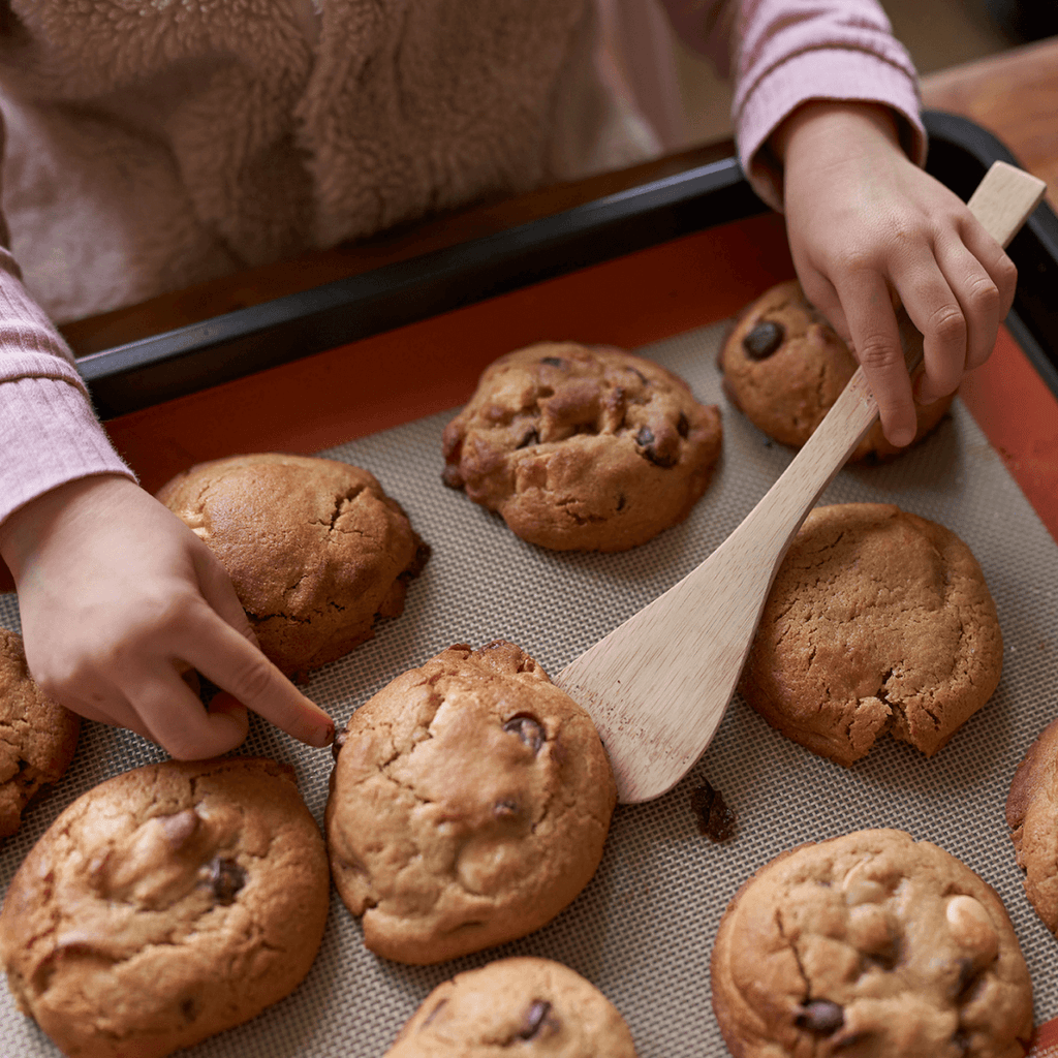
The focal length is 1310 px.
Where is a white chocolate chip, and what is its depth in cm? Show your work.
Location: (971, 926)
Opposite edges: (953, 897), (994, 957)
Apparent size = sqrt((994 - 953)^2 + (957 - 897)^2) = 73 px
Actual size ≈ 1.8 cm
Distance = focal length * actual size / apparent size = 1310 * 1.8 / 73 = 32.3 cm
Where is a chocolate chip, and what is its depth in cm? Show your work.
Location: (712, 812)
Opposite edges: (699, 786), (725, 840)
Apparent size = sqrt((725 - 699)^2 + (840 - 786)^2) = 60 px
Actual size ≈ 1.6 cm
Distance = focal length * actual size / apparent size = 1310 * 1.6 / 60 = 34.9 cm
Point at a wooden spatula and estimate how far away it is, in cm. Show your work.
Location: (730, 590)
Opposite edges: (614, 770), (1021, 173)
Apparent size = sqrt((1021 - 614)^2 + (770 - 173)^2) = 723 px
Actual size ≈ 19.7 cm
Distance = focal length * actual size / apparent size = 1310 * 19.7 / 723 = 35.7 cm
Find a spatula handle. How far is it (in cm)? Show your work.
Location: (858, 400)
Opposite edges: (779, 530), (1023, 172)
Apparent size = sqrt((1023 - 779)^2 + (530 - 172)^2) = 433 px
Actual size ≈ 12.1 cm
Distance = focal length * actual size / apparent size = 1310 * 12.1 / 433 = 36.6 cm
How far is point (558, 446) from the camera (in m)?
0.387
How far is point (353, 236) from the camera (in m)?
0.436
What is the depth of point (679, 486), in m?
0.391
